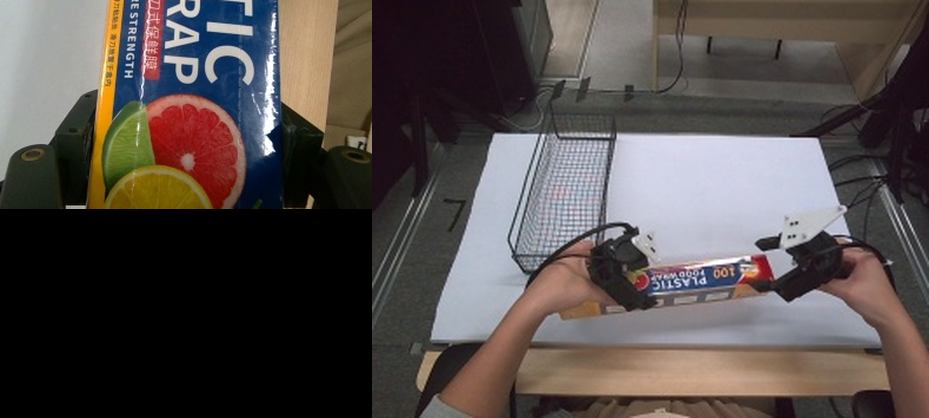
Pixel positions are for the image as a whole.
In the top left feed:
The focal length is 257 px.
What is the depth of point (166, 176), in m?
0.07
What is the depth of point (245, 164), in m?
0.07
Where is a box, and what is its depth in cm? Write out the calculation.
Position in the image: (194, 80)
Opposite edges: (98, 103), (279, 103)
Apparent size = 279 − 98 = 181 px
Real size ≈ 5.5 cm
Distance from the camera = focal length × real size / apparent size = 257 × 5.5 / 181 = 7.8 cm
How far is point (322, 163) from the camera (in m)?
0.07
